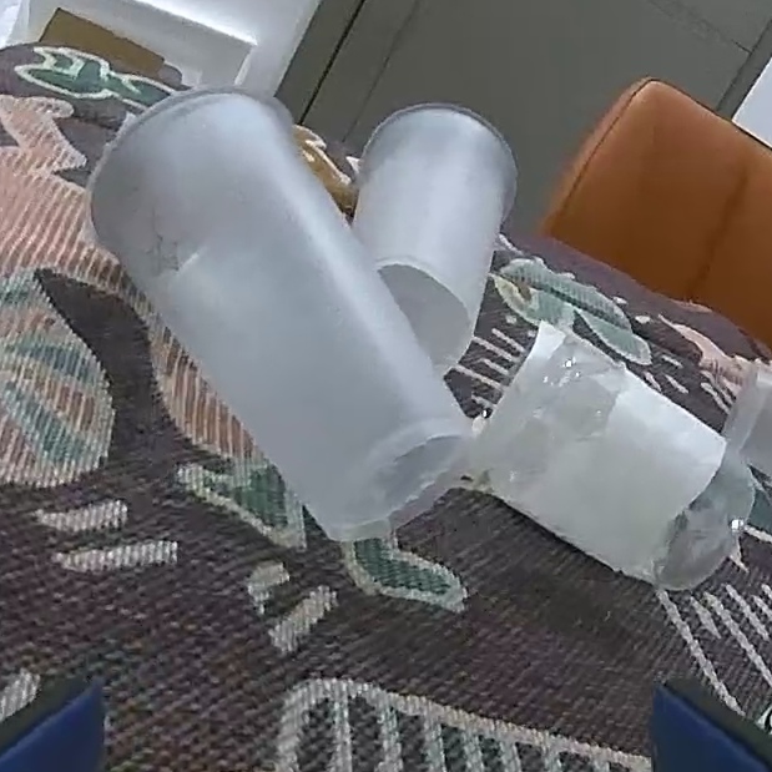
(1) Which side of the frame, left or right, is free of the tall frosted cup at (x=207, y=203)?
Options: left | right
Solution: right
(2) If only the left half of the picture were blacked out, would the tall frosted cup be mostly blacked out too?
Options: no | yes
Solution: yes
